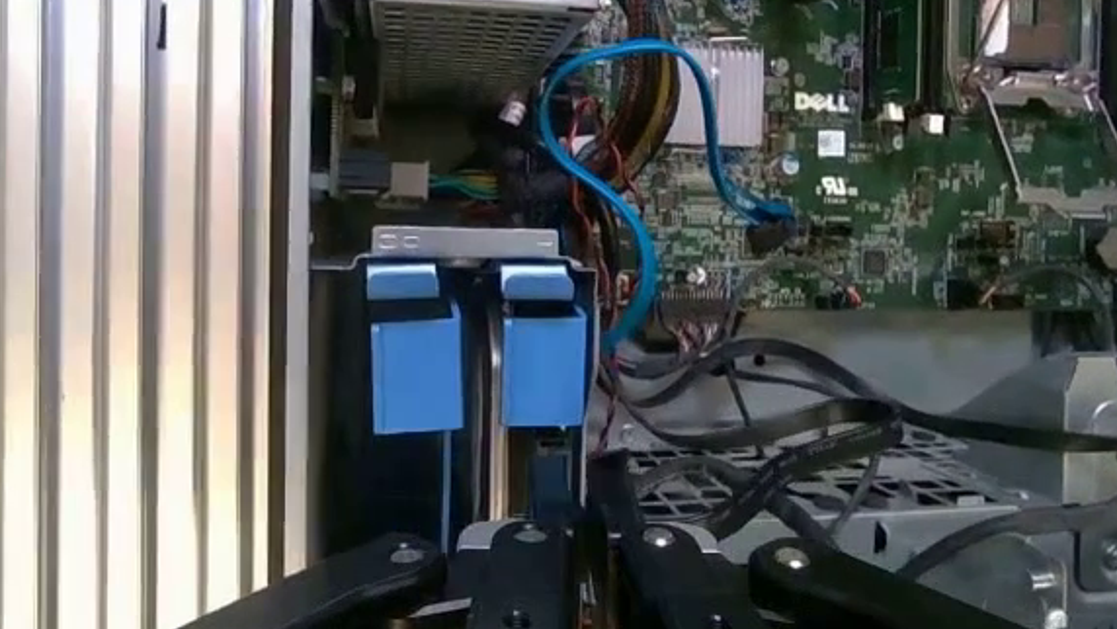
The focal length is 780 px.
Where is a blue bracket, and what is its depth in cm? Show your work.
Pixel: (545, 327)
Opposite edges: (544, 264), (546, 426)
Span in pixels = √((546 − 544)² + (426 − 264)²) = 162 px
Real span ≈ 3.9 cm
Distance from the camera = focal length × real span ÷ span in pixels = 780 × 3.9 ÷ 162 = 18.8 cm
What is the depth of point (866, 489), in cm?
25.8
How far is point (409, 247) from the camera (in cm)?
17.8
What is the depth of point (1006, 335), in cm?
37.2
